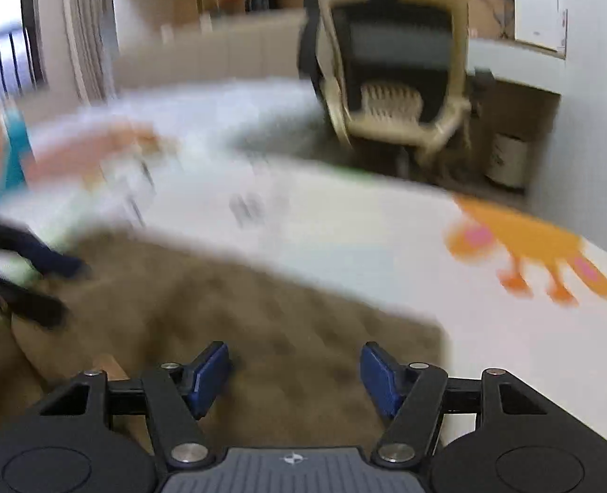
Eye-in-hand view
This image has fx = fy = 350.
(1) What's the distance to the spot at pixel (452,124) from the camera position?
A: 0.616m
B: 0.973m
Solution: B
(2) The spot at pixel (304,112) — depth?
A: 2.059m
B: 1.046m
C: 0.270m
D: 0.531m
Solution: B
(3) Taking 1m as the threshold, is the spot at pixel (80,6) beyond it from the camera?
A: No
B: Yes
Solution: B
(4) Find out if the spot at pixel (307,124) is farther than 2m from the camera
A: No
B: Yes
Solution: A
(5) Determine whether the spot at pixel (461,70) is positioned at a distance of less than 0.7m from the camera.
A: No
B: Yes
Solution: A
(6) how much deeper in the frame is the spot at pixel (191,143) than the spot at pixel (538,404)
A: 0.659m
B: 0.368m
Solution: A
